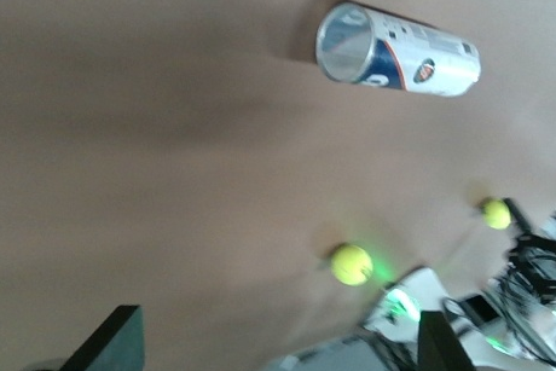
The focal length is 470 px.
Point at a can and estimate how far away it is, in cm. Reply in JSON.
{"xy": [404, 63], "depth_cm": 46.9}
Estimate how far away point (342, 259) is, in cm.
80.6
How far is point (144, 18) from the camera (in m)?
0.373
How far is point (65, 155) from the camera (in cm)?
41.2
